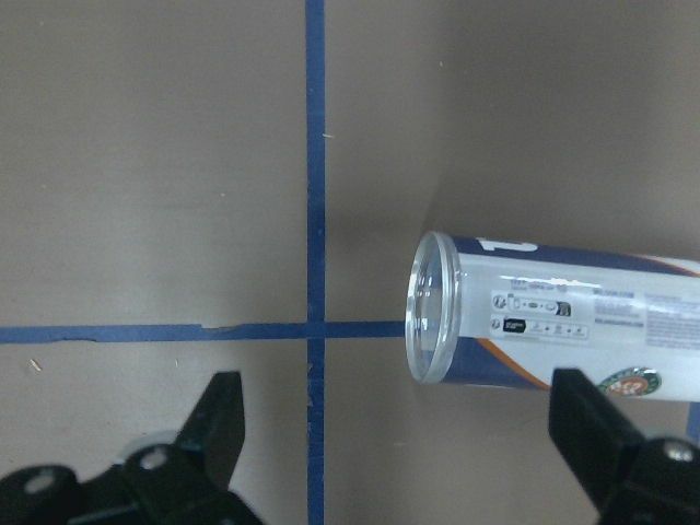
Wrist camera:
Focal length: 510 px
point (207, 444) or point (536, 408) nearer to camera Point (207, 444).
distance from camera to point (171, 261), in cm? 27.8 centimeters.
Depth of point (583, 497) from the viewer, in cm? 32.6 centimeters.
Point (428, 482) — depth, in cm? 31.5 centimeters.
